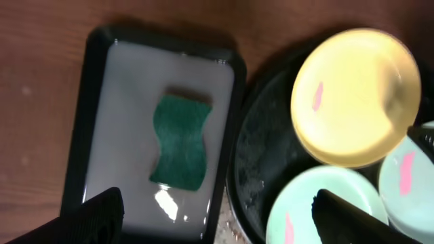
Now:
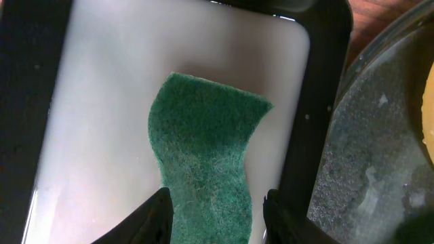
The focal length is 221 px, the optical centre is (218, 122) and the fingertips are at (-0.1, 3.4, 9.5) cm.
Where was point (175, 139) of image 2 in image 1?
[167, 127]
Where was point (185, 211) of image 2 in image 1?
[173, 161]
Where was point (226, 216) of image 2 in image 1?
[193, 163]
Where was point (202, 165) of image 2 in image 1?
[180, 139]
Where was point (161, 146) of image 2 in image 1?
[159, 130]
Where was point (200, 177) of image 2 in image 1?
[179, 144]
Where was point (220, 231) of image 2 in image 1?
[190, 170]
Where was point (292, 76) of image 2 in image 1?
[225, 93]
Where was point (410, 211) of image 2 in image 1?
[290, 161]
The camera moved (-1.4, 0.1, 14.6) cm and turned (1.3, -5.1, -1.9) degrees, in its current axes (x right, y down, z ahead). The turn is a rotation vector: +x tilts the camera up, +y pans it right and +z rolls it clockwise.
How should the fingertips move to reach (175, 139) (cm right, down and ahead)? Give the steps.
Same point in image 1: (167, 127)
Lens distortion: small, but the parallax is too slight for a reliable depth
Depth ≈ 13.1 cm
Right of the camera = (x - centre x) * depth / focal length = (175 - 218) * 13.1 / 221 = -2.5 cm
Down from the camera = (y - centre y) * depth / focal length = (139 - 122) * 13.1 / 221 = 1.0 cm
From the fingertips = (right, down, depth) - fingertips = (-2.5, 1.0, 13.1) - (-0.1, 3.4, 9.5) = (-2.4, -2.4, 3.6) cm
Would closing now pinch that exact spot? no
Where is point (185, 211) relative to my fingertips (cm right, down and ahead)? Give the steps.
Same point in image 1: (173, 161)
Lens distortion: small
Corrected for the turn = (173, 161) rotated by (-1.3, 5.1, 1.9) degrees = (192, 164)
Shift in y = 164 - 211 = -47 px
Pixels from centre = 164 - 122 = 42 px
Depth = (focal length * move down - pixels from centre * move ahead) / shift = (221 * 0.1 - 42 * 14.6) / (-47) = (22.1 - 613.2) / (-47) = -591.1 / (-47) = 12.6 cm
Right of the camera = (x - centre x) * depth / focal length = (185 - 218) * 12.6 / 221 = -1.9 cm
Down from the camera = (y - centre y) * depth / focal length = (211 - 122) * 12.6 / 221 = 5.1 cm
From the fingertips = (right, down, depth) - fingertips = (-1.9, 5.1, 12.6) - (-0.1, 3.4, 9.5) = (-1.8, 1.7, 3.1) cm
Would closing now pinch that exact spot? no
